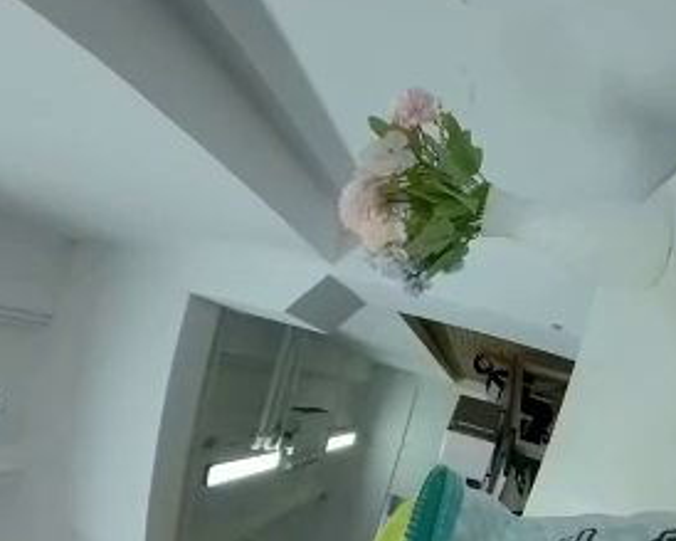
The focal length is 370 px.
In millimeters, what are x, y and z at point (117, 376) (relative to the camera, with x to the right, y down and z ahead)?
(-1050, 422, 1654)

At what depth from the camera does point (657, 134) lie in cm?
47.5

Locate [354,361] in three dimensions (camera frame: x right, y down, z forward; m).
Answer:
(0.184, 1.137, 4.692)

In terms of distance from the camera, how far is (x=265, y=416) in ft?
12.031

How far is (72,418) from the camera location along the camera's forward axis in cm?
169.6

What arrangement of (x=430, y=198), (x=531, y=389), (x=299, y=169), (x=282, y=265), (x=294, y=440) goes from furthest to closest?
(x=294, y=440) > (x=531, y=389) > (x=282, y=265) > (x=299, y=169) > (x=430, y=198)

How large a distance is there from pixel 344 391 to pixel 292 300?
11.826ft

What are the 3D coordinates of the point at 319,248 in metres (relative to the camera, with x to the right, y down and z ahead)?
(-0.057, -0.068, 1.204)

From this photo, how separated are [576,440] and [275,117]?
85.8 centimetres

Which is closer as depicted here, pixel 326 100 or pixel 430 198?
pixel 430 198

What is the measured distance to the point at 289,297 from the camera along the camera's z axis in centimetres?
132.8

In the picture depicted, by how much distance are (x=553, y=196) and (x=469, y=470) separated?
142.2 centimetres

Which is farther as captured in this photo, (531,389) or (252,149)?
(531,389)

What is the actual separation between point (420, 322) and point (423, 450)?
2.376 metres

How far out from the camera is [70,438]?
1669 mm

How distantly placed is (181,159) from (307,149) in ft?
0.991

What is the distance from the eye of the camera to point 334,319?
1.590 m

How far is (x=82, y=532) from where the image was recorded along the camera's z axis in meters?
1.485

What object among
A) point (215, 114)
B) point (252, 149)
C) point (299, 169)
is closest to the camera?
point (215, 114)

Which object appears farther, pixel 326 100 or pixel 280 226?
pixel 280 226

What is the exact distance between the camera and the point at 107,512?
1.459m

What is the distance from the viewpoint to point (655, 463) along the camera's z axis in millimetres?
200

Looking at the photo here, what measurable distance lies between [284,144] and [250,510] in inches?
160.18
